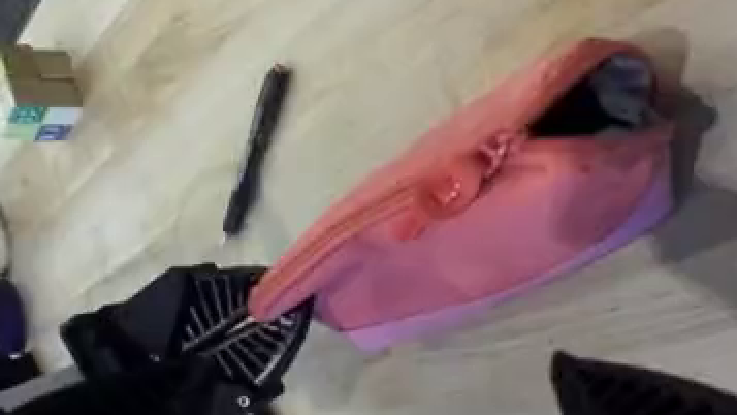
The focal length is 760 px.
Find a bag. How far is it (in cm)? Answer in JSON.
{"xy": [498, 203], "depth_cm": 28.1}
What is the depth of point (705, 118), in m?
0.303
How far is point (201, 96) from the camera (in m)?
0.554
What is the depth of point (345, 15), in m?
0.436
